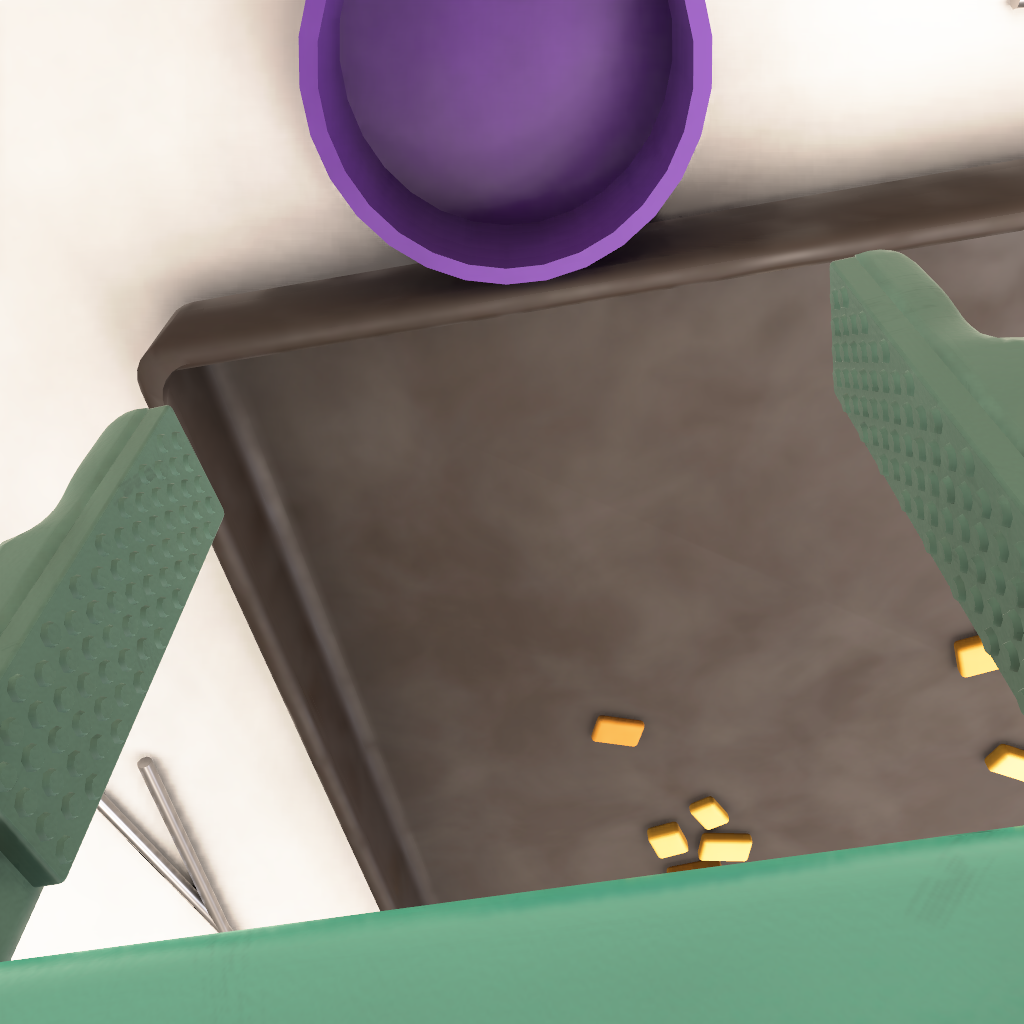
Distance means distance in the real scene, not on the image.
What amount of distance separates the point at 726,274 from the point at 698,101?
41mm

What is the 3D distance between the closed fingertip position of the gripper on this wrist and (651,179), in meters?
0.103

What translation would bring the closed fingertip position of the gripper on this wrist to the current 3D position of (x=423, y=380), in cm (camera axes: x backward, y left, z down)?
(-13.3, 2.5, -2.1)

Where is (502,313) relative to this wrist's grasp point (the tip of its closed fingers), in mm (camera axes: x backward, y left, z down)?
(-89, 1, -32)

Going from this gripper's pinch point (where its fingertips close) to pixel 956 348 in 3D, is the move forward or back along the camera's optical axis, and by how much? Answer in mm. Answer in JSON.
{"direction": "back", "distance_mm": 42}

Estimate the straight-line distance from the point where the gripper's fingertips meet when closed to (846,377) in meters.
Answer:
0.051

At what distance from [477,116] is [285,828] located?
313 millimetres

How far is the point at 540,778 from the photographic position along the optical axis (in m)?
0.386

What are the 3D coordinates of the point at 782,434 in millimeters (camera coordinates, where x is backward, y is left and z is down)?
(-289, -84, -24)

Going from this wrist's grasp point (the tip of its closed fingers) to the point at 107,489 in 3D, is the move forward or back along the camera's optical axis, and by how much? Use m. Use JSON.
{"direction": "back", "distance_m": 0.019}

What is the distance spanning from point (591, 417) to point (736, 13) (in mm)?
114

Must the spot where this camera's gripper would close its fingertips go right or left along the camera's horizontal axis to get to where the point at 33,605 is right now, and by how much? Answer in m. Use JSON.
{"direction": "left", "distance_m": 0.053}

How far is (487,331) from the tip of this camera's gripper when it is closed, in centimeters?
12.8

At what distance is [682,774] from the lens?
15.13 inches

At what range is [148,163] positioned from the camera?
246mm

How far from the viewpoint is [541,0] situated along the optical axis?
0.221m

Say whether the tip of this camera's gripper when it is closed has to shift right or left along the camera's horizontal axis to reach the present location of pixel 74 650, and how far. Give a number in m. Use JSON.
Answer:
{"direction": "left", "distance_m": 0.050}

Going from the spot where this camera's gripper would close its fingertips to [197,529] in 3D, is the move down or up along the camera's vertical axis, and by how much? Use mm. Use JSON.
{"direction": "down", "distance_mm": 21}

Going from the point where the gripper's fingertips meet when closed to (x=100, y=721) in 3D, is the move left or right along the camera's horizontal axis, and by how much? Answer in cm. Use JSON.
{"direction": "left", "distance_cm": 4.8}

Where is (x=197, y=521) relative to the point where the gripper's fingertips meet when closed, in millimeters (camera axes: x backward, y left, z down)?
(-2, 48, 20)
